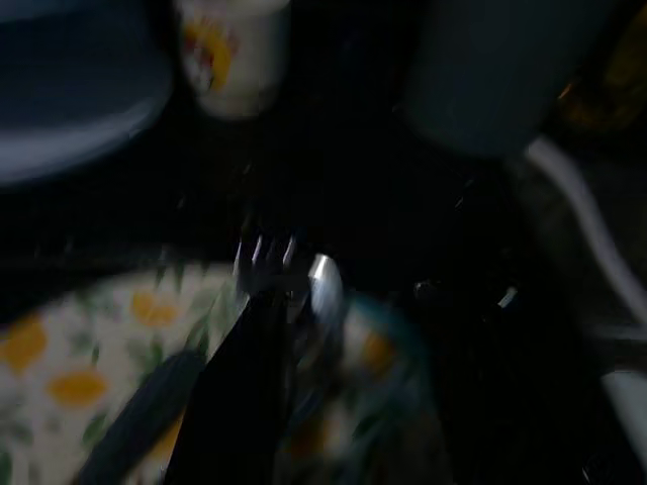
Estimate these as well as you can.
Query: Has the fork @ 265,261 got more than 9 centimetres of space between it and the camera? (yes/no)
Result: yes
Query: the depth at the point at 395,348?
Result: 17 centimetres
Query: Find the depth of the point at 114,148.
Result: 26 centimetres
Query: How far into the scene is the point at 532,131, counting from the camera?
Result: 31 centimetres
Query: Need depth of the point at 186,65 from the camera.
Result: 29 centimetres
